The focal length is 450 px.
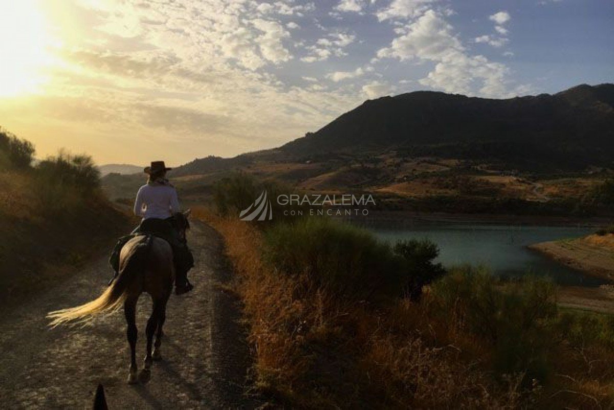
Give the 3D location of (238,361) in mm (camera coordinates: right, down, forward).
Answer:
(-928, 2127, 6137)

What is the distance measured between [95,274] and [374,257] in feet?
23.6

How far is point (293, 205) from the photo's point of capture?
20.5 m

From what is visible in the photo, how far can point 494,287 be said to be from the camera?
13.8m

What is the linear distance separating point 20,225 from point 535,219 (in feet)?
260

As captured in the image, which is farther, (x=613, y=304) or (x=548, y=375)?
(x=613, y=304)

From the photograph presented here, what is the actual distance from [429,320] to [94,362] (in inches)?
263

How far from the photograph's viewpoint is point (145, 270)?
18.2 ft

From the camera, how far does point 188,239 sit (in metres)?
19.3

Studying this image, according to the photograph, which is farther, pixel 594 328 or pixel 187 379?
pixel 594 328

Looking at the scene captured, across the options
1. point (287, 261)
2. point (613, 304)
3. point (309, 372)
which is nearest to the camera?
point (309, 372)

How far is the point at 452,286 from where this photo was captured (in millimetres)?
15125

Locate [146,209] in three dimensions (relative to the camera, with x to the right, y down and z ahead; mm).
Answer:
(-2280, 65, 6398)

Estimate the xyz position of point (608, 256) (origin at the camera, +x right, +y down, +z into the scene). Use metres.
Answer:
(30.19, 5.13, 45.28)

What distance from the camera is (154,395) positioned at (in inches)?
199

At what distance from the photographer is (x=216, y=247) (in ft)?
57.2

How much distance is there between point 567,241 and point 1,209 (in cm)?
5628

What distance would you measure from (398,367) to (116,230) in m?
17.6

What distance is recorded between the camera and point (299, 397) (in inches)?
206

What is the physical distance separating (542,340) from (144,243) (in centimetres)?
948

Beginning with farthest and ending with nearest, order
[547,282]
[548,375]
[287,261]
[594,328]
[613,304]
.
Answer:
[613,304] → [594,328] → [547,282] → [287,261] → [548,375]

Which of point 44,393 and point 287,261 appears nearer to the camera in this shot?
point 44,393

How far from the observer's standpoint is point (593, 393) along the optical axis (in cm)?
828
